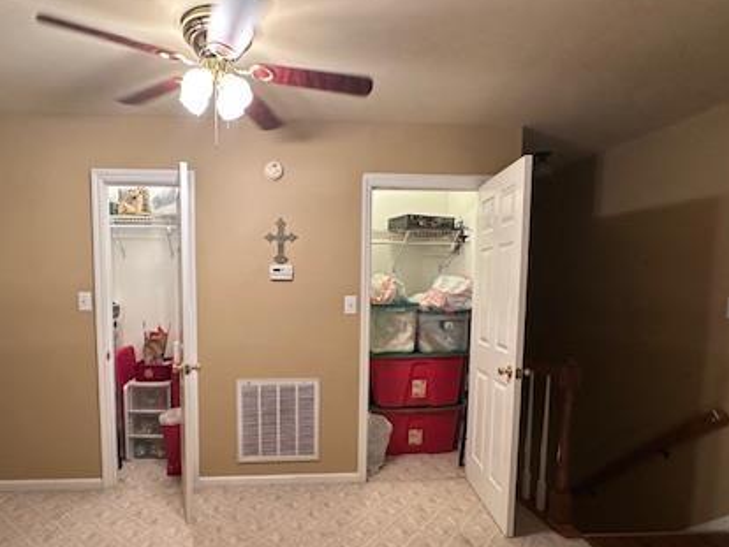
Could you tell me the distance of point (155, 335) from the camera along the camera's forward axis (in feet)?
10.5

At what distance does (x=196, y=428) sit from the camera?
2.53m

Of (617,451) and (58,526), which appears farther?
(617,451)

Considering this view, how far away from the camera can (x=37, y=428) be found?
7.71 feet

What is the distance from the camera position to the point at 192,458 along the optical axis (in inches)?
93.8

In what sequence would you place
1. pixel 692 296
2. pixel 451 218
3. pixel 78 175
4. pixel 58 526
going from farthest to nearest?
pixel 451 218 > pixel 692 296 > pixel 78 175 > pixel 58 526

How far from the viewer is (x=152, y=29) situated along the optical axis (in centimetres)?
173

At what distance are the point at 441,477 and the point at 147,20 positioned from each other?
2.96 metres

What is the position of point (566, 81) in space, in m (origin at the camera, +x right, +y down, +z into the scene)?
(0.93, -0.90, 2.45)

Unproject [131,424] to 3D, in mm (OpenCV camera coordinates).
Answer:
(-1755, 1135, 2949)

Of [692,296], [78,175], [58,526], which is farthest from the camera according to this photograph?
[692,296]

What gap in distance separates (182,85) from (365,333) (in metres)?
1.77

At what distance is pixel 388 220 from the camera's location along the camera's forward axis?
386 centimetres

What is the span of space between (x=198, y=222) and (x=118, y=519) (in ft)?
5.78

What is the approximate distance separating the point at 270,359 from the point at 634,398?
2503mm

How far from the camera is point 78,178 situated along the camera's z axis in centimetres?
247

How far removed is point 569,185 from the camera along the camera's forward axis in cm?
416

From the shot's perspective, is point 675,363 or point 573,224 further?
point 573,224

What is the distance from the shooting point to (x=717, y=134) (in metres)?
2.90

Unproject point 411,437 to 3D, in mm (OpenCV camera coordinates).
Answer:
(322, 1247, 3280)

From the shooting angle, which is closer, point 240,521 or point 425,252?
point 240,521

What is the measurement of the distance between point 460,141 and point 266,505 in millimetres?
2508

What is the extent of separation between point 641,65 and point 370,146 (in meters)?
1.32
